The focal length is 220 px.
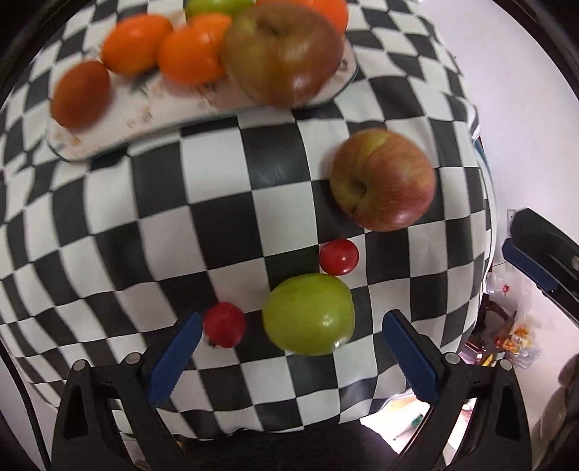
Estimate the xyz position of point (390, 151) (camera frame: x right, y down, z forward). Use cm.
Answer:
(5.5, -5.2, 10.5)

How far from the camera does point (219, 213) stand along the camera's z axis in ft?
0.414

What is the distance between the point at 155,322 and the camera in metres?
0.134

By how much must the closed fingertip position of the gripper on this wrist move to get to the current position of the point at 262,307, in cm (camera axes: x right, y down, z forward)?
(-2.0, 0.8, 2.1)

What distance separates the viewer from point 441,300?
6.67 inches

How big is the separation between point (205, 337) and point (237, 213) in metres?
0.095

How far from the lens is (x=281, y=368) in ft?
0.520

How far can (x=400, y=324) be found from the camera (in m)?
0.088

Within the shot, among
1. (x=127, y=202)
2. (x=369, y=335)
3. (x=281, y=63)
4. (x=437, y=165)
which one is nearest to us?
(x=281, y=63)

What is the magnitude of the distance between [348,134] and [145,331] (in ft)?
0.690

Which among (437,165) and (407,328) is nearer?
(407,328)

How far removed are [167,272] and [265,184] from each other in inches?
3.32

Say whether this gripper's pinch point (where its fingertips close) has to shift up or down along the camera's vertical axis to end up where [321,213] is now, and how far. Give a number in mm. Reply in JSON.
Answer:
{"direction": "up", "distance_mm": 56}

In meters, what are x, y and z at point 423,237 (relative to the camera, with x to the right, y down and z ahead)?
(0.107, -0.007, 0.157)

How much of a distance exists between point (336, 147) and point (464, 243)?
0.145 metres

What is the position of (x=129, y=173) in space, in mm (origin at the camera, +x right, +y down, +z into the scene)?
(-103, -46, 109)

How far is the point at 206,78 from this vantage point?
9.9 cm

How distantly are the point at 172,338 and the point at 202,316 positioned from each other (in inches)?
2.62

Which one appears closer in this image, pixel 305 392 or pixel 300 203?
pixel 300 203

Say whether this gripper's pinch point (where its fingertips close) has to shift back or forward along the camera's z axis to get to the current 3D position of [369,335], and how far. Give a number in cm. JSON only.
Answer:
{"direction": "forward", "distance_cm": 4.0}

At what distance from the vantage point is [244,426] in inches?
6.02

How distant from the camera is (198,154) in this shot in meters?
0.119

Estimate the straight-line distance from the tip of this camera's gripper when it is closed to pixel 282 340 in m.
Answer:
0.024

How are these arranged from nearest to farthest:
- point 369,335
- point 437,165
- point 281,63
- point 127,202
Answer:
point 281,63 < point 127,202 < point 437,165 < point 369,335

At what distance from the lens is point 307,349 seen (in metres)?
0.124

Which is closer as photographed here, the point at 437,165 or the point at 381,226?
the point at 381,226

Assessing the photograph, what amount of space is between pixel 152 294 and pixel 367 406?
0.225m
